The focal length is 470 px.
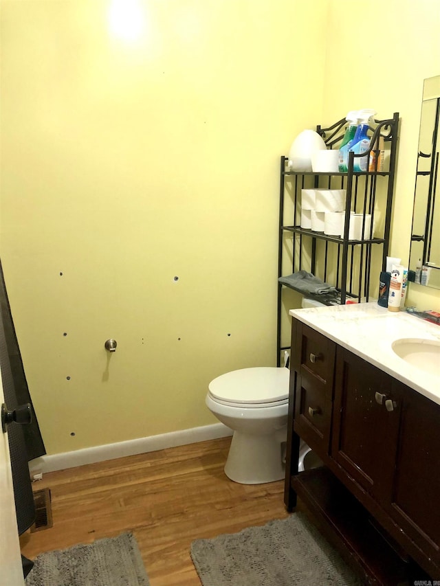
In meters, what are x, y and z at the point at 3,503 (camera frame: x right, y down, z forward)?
(-0.48, 0.47, 1.06)

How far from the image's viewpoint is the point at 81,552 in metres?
1.80

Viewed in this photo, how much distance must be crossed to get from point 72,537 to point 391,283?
1.61 metres

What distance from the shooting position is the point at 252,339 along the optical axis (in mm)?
2557

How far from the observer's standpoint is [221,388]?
2180mm

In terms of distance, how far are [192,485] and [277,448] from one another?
16.9 inches

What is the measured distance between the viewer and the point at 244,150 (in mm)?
2324

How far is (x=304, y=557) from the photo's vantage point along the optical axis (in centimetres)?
176

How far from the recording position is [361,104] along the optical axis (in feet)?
6.90

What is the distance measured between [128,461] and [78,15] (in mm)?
2041

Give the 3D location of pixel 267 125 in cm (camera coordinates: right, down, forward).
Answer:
(23, -83, 234)

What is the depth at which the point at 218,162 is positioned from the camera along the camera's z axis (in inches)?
90.3

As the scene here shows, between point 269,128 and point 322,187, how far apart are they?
407 millimetres

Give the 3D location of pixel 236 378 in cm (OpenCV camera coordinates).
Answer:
(8, 41, 228)

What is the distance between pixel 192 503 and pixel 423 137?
1.77m

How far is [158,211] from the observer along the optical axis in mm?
2240

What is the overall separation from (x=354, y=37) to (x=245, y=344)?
5.09ft

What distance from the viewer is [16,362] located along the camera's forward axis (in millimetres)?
2080
